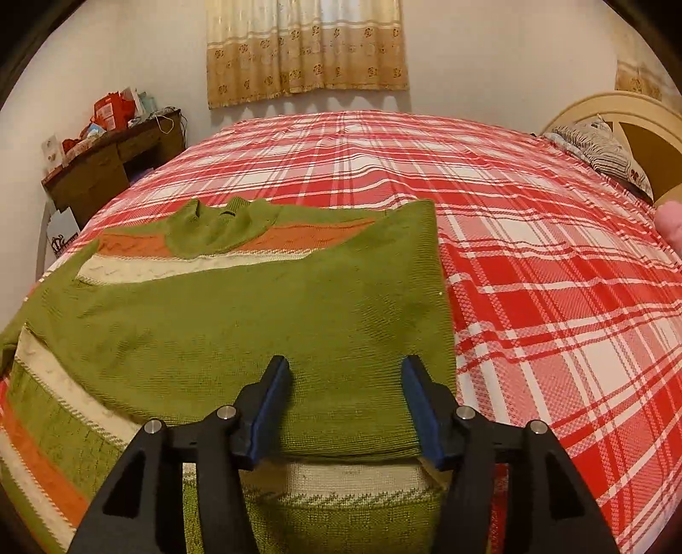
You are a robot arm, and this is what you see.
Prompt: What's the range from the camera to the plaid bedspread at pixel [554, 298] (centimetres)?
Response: 15.6 centimetres

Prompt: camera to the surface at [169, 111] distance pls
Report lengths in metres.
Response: 1.314 metres

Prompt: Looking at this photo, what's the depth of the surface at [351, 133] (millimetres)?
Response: 516 millimetres

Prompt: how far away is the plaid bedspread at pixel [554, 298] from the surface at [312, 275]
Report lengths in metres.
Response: 0.185 metres

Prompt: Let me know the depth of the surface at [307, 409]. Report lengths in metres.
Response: 0.107 metres

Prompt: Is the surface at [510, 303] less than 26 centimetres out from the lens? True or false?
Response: true

